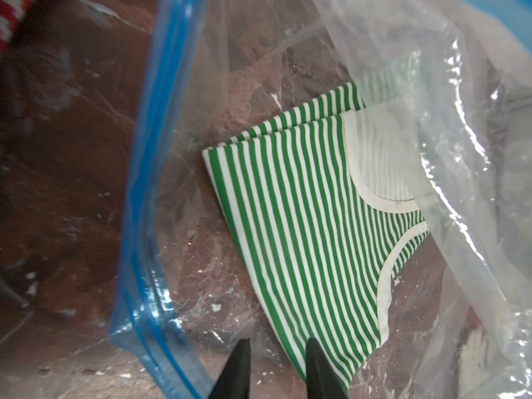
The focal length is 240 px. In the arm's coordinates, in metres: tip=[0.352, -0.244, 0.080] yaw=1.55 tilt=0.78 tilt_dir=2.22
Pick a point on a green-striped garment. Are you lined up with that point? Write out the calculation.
Green-striped garment: pixel (327, 232)
Where the gripper would land if it went straight down: (210, 302)
Offset right in the picture ≈ 0.092 m
Offset up in the picture ≈ 0.035 m
Picture right, in the arm's axes = (cos(yaw), sin(yaw)) = (cos(1.55), sin(1.55)) = (0.021, 1.000)
Picture up, in the arm's axes = (-sin(yaw), cos(yaw)) = (-1.000, 0.021)
Move = offset right × picture right + offset up × picture up = 0.092 × (0.021, 1.000) + 0.035 × (-1.000, 0.021) = (-0.033, 0.093) m
Target = tip + move = (0.352, -0.244) + (-0.033, 0.093) = (0.319, -0.151) m
Length of the move = √((-0.033)² + 0.093²) = 0.099 m
Lined up (within 0.02 m)? 0.099 ≥ 0.02, so no
